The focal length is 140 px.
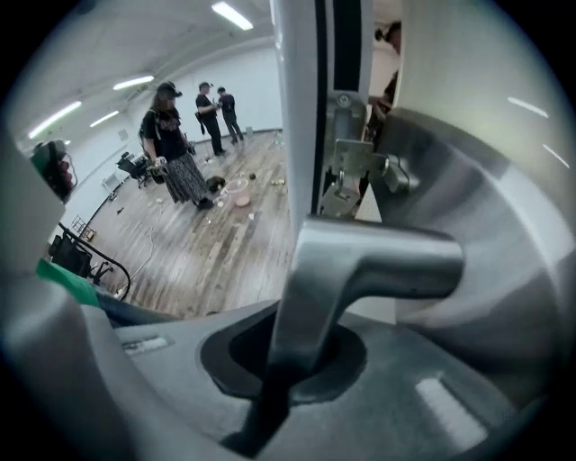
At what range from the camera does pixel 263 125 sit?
3.600 metres

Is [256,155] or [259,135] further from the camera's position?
[259,135]

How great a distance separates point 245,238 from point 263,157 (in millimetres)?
1881

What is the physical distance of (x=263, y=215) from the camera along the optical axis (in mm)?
1387

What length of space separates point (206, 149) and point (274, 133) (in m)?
2.059

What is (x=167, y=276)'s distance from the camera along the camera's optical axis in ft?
3.247

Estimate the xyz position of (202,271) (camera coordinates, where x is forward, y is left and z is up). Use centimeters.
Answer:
(102.6, 76.0, -35.2)

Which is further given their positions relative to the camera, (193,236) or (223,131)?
(223,131)

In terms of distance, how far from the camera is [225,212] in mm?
1457

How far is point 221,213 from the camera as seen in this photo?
1.449m

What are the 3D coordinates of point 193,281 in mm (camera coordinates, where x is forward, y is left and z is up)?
(970, 824, -430)

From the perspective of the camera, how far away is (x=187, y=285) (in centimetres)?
94.6

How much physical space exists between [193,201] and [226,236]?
0.794 meters

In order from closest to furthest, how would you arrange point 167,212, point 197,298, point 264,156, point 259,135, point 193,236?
point 197,298
point 193,236
point 167,212
point 264,156
point 259,135

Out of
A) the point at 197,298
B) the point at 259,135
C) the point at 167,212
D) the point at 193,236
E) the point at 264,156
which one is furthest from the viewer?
the point at 259,135

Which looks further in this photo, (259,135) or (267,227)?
(259,135)

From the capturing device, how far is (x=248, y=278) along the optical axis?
98.7 centimetres

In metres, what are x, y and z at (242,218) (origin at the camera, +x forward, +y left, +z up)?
(1.380, 0.502, 0.128)

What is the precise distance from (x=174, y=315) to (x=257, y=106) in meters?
4.933

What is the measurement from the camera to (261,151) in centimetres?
260.5

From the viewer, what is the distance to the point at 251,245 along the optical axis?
1167 mm

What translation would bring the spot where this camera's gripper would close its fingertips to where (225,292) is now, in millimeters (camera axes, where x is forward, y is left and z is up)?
(817, 485, -414)

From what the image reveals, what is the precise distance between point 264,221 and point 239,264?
478 millimetres

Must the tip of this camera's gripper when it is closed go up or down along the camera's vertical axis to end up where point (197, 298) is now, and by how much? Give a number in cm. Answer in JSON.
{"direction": "down", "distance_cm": 48.3}

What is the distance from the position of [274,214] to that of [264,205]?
0.635 ft

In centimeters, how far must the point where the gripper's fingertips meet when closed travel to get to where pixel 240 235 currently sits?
122.7
